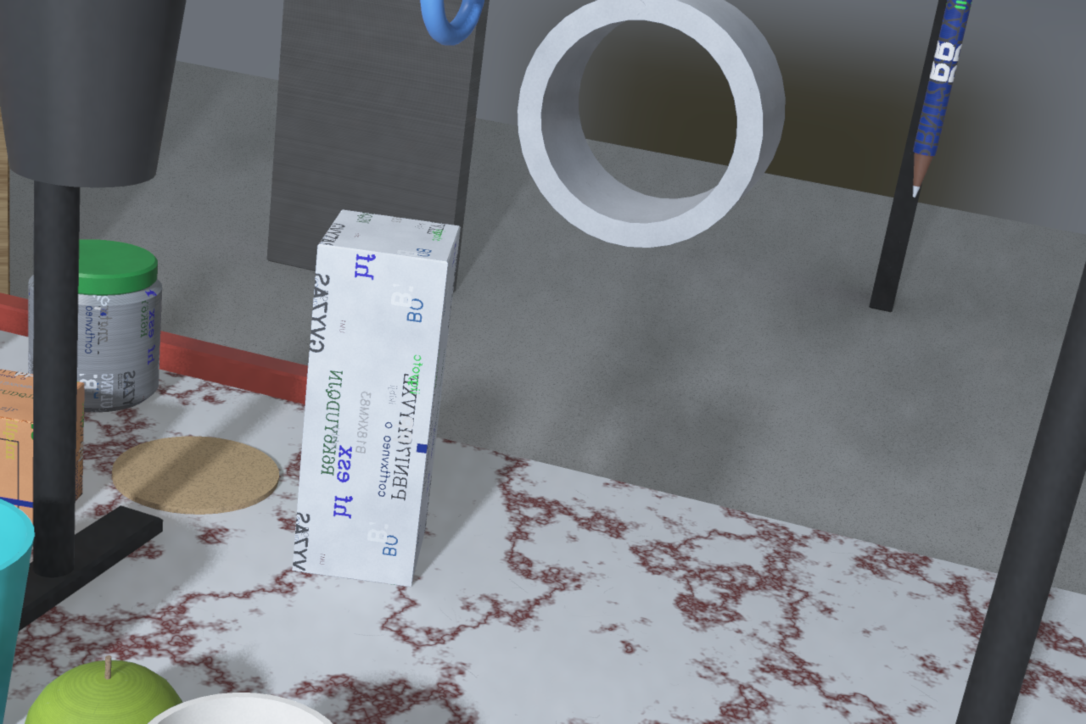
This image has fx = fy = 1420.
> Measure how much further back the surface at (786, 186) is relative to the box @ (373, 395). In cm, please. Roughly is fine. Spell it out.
four hundred nine centimetres
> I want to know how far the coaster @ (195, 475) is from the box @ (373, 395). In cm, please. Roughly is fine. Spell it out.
nineteen centimetres
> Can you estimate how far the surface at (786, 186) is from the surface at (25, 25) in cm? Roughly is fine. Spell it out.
four hundred forty-three centimetres
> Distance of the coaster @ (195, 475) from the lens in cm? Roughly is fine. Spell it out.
ninety centimetres
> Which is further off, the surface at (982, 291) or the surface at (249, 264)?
the surface at (982, 291)
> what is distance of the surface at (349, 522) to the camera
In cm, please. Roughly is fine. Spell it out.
eighty centimetres
